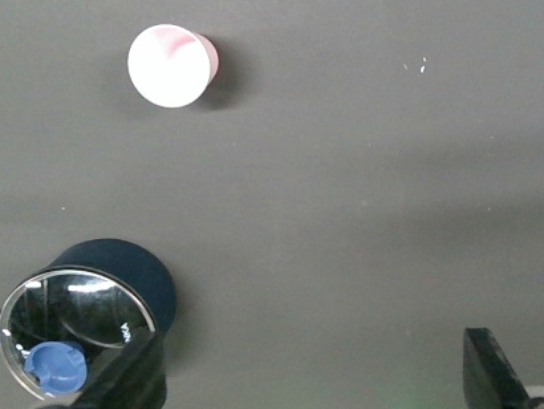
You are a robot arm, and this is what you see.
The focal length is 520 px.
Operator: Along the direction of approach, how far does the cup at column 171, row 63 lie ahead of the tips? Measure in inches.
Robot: 13.6
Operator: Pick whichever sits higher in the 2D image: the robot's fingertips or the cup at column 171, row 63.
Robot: the cup at column 171, row 63
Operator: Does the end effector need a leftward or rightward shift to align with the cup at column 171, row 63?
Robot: left
